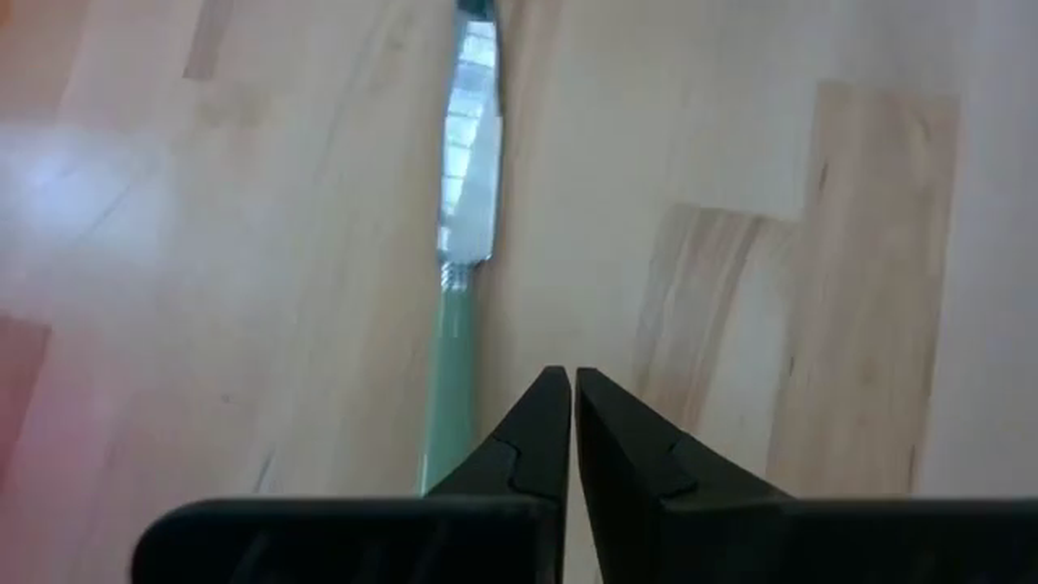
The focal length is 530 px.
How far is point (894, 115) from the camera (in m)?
0.167
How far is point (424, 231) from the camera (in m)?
0.175
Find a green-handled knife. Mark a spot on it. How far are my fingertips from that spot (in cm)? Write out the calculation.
Where the fingertips would meet: at (572, 389), depth ≈ 11.0 cm
Green-handled knife: at (474, 124), depth ≈ 17.7 cm
Ahead = object depth − fingertip depth = 17.7 − 11.0 = 6.7 cm
Right of the fingertips ≈ -2.7 cm
Down from the fingertips ≈ -7.7 cm
Distance = √(ahead² + right² + down²) = √(6.7² + (-2.7)² + (-7.7)²) = 10.6 cm
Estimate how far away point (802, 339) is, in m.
0.161
